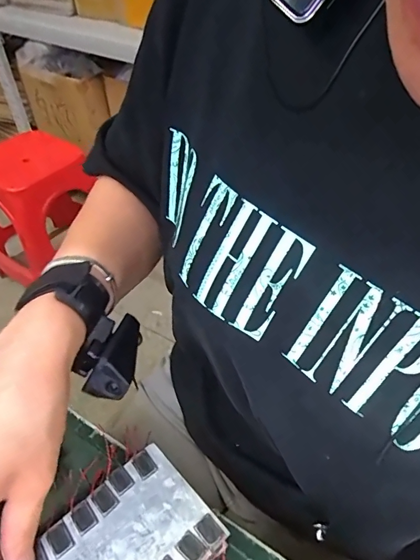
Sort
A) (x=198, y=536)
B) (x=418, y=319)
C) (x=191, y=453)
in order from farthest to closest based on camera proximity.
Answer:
(x=191, y=453) → (x=198, y=536) → (x=418, y=319)

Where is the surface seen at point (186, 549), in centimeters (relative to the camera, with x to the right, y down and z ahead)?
(-1.5, 16.7, 25.4)

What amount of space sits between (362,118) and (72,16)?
1.336 metres

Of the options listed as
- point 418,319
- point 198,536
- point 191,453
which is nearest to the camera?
point 418,319

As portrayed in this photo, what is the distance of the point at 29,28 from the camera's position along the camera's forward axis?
1182mm

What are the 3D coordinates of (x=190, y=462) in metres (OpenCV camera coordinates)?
(-0.021, 0.199, 0.449)

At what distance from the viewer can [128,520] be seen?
10.51 inches

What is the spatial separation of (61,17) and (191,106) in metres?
1.245

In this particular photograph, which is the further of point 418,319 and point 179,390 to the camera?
point 179,390

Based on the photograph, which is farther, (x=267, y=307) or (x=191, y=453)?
(x=191, y=453)

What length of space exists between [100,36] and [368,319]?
120.8 centimetres

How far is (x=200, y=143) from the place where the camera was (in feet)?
0.722

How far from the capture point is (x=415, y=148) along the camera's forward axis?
154 mm

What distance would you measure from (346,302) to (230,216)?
0.070m

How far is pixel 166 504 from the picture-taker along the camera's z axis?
274mm

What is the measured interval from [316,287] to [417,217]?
0.053 metres

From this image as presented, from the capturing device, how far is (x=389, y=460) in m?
0.201

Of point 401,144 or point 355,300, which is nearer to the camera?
point 401,144

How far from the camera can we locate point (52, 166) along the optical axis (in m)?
1.170

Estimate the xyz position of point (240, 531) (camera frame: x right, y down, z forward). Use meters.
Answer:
(0.022, 0.178, 0.290)

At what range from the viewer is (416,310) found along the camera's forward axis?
0.577 feet

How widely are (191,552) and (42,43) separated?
1372mm

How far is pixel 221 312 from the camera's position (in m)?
0.221
